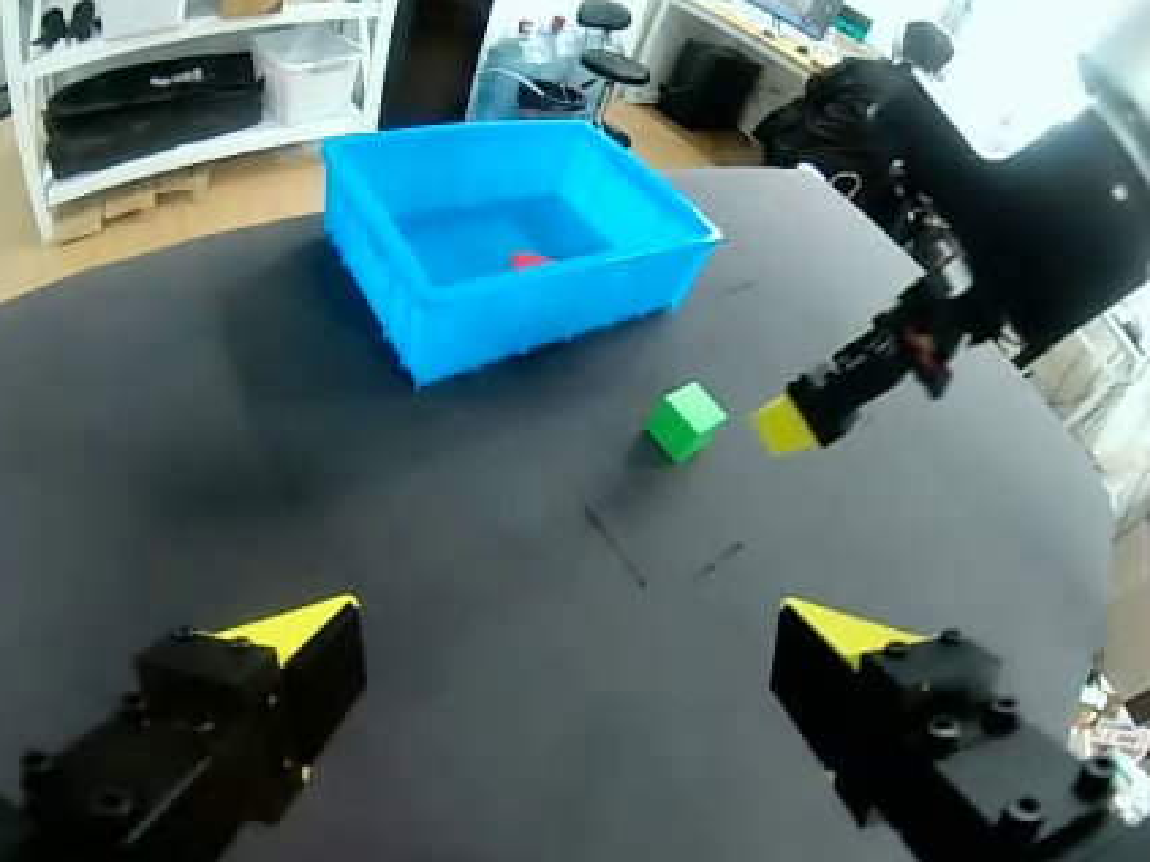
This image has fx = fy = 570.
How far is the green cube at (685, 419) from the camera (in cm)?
32.9
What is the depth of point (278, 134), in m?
1.48
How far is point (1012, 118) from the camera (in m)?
1.88
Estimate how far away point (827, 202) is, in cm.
71.5
